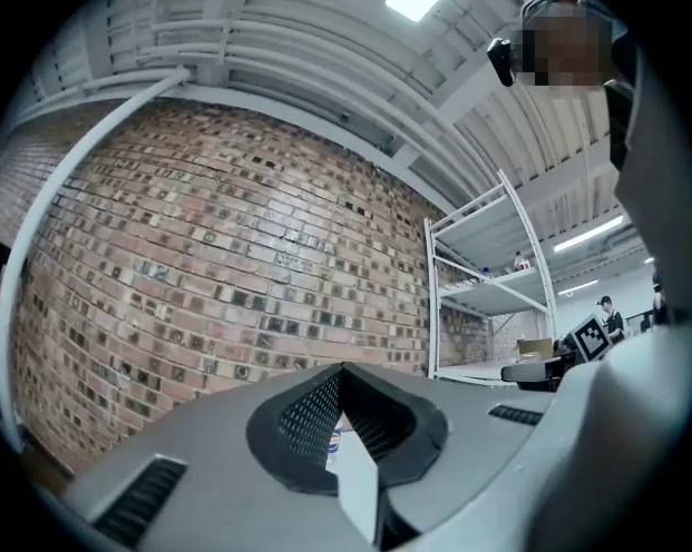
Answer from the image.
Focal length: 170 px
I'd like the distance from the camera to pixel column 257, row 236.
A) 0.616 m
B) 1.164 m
A)

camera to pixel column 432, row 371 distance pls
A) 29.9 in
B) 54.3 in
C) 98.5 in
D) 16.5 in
A)

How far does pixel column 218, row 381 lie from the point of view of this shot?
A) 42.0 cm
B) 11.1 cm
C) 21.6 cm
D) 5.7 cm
A)

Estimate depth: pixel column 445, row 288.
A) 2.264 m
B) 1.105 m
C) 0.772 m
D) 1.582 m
B)

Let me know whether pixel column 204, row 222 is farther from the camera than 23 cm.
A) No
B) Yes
B)

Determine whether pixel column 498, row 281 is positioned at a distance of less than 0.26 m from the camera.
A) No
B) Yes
A)

